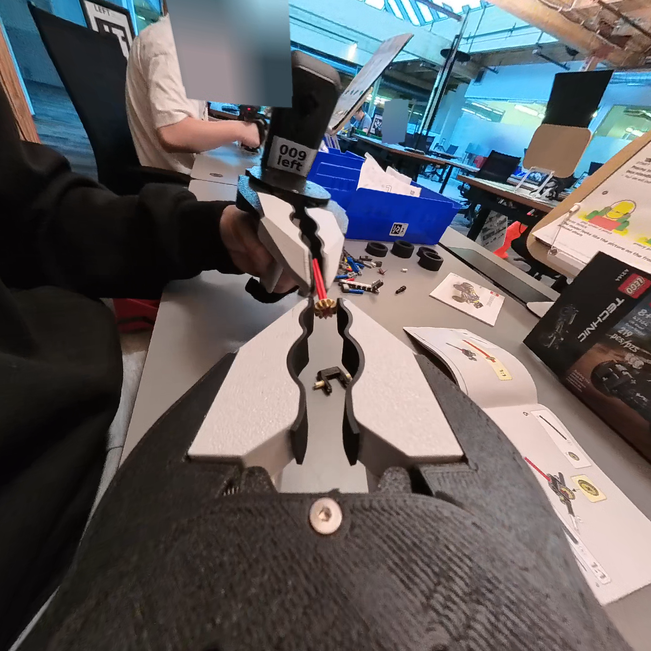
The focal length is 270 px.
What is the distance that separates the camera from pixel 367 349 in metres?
0.096

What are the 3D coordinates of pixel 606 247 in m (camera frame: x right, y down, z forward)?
(0.393, -0.110, 0.383)

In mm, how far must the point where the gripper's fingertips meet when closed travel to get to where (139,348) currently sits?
226

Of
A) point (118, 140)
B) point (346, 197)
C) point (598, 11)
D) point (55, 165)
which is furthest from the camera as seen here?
point (598, 11)

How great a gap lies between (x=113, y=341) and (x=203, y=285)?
118 millimetres

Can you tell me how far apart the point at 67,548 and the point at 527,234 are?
2.820 metres

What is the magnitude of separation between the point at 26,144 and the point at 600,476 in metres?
0.623

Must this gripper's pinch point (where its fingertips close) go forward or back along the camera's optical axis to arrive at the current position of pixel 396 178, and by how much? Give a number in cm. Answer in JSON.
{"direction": "forward", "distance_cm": 57.7}

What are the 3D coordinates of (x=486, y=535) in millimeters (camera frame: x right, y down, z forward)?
(28, 36, 47)

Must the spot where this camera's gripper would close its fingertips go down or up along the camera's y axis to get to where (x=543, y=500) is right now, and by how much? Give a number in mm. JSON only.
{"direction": "down", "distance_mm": 50}

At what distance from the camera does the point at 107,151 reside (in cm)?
94.9

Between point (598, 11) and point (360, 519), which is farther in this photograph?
point (598, 11)

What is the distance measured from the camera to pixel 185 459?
6.3 centimetres

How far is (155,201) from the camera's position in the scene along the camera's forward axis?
298mm

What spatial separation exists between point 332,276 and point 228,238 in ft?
0.528

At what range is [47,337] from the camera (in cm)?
21.9

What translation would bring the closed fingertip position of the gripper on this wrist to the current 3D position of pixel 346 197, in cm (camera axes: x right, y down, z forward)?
(5.4, -32.2, 56.3)

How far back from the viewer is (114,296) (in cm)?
32.3

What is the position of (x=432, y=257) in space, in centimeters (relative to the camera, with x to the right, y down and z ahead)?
(21.7, -13.8, 55.5)

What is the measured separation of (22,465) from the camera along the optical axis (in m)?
0.145

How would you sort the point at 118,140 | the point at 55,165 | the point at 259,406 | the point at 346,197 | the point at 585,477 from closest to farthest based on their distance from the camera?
the point at 259,406
the point at 585,477
the point at 55,165
the point at 346,197
the point at 118,140

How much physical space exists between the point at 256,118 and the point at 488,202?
1.834m

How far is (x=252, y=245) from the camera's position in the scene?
0.252 meters

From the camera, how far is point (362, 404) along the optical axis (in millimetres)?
76

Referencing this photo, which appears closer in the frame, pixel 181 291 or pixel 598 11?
pixel 181 291

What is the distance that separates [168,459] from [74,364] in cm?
20.3
